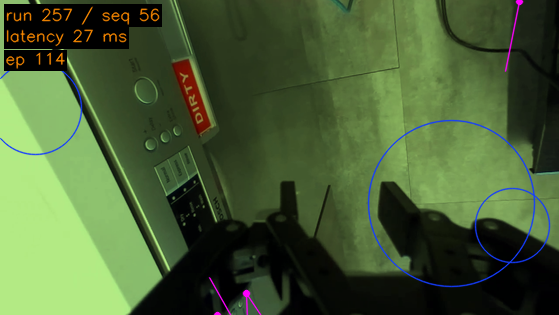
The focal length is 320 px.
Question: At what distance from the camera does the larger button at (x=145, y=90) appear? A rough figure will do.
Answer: It's roughly 10 in from the lens.

